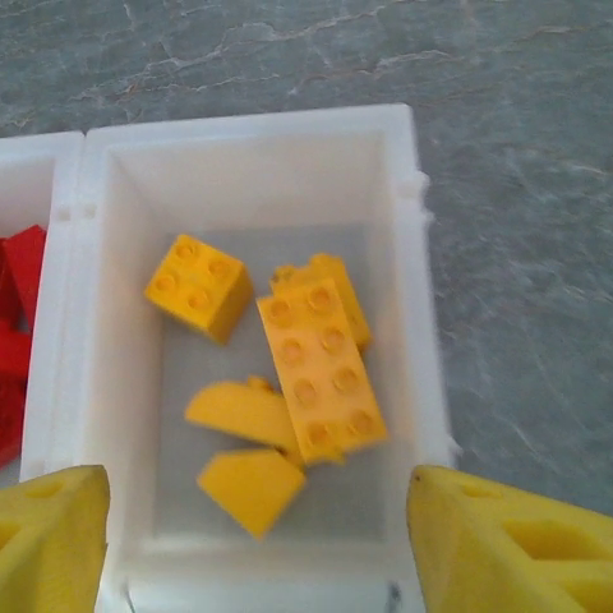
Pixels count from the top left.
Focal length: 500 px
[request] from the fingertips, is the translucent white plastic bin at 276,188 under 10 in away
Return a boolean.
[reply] True
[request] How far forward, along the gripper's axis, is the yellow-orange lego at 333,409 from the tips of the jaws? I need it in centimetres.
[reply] ~7.8 cm
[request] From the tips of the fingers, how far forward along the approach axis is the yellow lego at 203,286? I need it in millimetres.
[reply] ~117 mm
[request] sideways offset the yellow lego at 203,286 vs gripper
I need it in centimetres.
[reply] Left by 2.3 cm
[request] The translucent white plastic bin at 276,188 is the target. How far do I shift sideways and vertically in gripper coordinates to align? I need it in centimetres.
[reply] Right by 0.7 cm, up by 2.3 cm
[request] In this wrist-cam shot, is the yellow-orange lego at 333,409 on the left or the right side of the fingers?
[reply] Right
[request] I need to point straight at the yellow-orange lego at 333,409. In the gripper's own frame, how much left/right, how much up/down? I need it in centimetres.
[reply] Right by 2.7 cm, down by 4.2 cm
